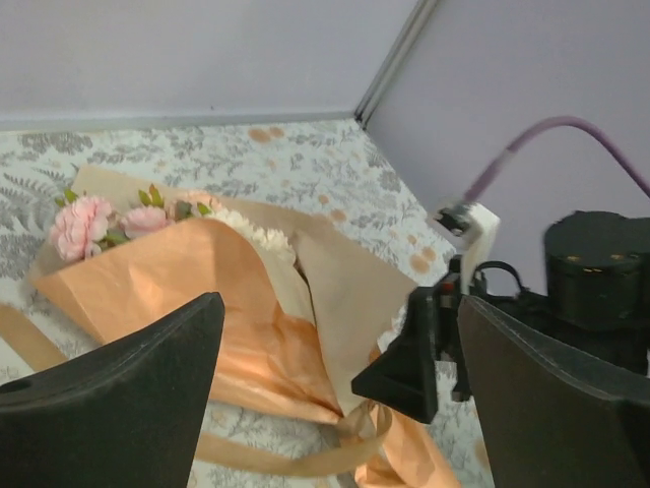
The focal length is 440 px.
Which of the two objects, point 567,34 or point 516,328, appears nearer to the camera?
point 516,328

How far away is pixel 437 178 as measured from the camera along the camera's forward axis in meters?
0.885

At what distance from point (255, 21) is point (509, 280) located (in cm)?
62.6

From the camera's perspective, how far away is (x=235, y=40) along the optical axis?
669 millimetres

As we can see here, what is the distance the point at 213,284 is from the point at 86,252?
118 millimetres

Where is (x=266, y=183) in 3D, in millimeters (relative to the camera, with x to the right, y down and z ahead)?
(-92, -96, 703)

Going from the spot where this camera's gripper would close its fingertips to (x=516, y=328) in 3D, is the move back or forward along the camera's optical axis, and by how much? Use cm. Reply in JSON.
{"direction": "back", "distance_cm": 3.9}

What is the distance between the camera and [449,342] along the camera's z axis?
1.049 ft

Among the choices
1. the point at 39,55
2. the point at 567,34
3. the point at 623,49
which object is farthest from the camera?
the point at 567,34

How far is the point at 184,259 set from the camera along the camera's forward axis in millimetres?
420

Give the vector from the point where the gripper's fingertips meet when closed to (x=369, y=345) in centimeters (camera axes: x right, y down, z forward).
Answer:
(3.6, 7.7, 26.7)

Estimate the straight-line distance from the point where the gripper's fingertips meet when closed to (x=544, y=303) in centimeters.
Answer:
20.6

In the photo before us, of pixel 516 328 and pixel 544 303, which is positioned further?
pixel 544 303

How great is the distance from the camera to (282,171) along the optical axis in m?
0.739

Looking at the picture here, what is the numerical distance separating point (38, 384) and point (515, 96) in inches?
31.65

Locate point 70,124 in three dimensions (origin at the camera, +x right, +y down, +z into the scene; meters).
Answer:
(-0.349, -0.164, 0.618)

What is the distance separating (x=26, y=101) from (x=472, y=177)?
0.714m

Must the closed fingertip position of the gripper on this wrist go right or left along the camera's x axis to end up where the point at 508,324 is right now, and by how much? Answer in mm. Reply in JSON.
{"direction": "right", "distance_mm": 42}

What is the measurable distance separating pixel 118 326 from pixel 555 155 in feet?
2.236

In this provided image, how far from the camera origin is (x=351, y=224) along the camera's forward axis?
2.386ft

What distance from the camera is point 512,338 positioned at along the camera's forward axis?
0.336 feet

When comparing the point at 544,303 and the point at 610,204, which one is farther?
the point at 610,204

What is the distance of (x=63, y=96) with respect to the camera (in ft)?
1.975

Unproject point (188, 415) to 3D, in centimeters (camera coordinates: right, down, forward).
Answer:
(-3.7, 4.7, 12.1)

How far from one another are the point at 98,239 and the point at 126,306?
6.8cm

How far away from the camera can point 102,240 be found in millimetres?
425

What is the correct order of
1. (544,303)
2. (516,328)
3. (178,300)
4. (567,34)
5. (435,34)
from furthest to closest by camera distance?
(435,34) → (567,34) → (178,300) → (544,303) → (516,328)
